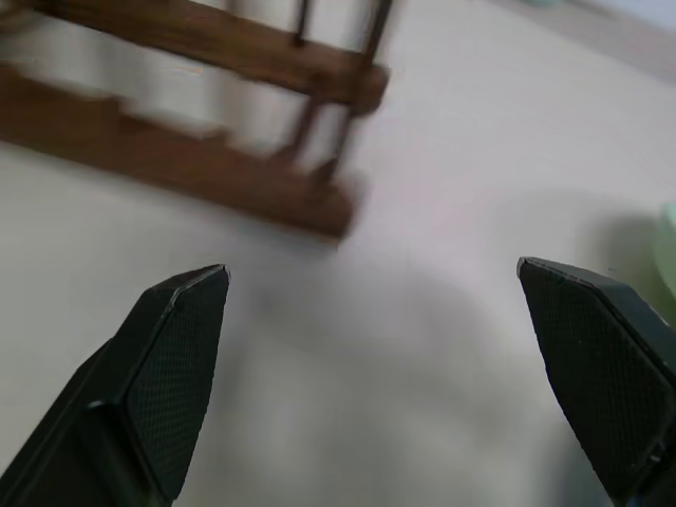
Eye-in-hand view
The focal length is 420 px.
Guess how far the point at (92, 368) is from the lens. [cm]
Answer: Approximately 6.2 centimeters.
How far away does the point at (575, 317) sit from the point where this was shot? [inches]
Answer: Approximately 3.1 inches.
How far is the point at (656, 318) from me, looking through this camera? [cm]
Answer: Approximately 6.7 centimeters.
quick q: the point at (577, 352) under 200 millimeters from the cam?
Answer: Yes.
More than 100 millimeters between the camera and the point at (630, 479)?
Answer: No.
